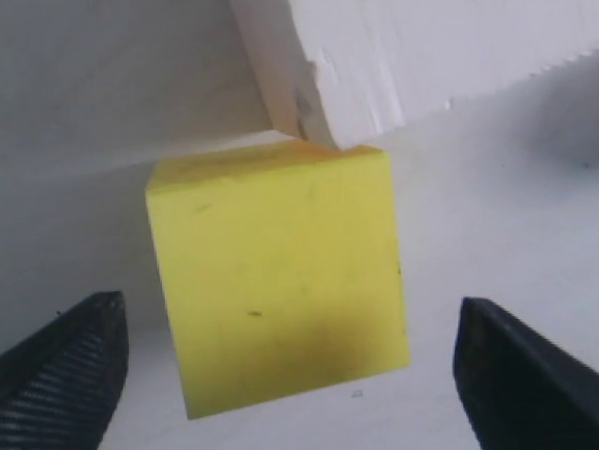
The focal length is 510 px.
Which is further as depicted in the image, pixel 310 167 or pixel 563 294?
pixel 563 294

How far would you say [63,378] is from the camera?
9.0 cm

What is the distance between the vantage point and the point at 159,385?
18.6 cm

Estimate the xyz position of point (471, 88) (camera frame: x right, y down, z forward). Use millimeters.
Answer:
(34, -27, 102)

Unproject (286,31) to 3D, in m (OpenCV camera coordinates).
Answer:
(-0.003, -0.039, 0.101)

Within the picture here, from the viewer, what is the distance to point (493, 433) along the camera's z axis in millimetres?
105

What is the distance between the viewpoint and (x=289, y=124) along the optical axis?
0.139 m

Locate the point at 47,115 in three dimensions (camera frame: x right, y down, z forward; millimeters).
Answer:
(-78, -34, 158)

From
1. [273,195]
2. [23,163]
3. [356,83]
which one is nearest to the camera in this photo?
[356,83]

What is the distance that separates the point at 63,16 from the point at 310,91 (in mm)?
97

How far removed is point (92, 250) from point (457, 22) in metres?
0.132

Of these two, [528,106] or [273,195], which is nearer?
[273,195]

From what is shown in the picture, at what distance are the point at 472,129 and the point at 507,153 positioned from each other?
18 millimetres

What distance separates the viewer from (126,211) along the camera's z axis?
6.68 inches

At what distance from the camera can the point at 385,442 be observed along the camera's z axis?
214 mm

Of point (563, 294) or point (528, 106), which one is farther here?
point (563, 294)

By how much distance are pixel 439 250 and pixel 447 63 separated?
0.112 meters

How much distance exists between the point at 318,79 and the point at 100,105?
0.094 meters

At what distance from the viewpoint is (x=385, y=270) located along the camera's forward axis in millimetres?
129

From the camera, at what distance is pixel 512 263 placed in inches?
8.19

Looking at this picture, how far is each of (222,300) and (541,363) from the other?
0.067 metres

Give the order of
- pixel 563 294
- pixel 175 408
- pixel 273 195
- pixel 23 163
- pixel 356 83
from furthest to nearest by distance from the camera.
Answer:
pixel 563 294
pixel 175 408
pixel 23 163
pixel 273 195
pixel 356 83

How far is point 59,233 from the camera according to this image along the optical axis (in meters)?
0.167
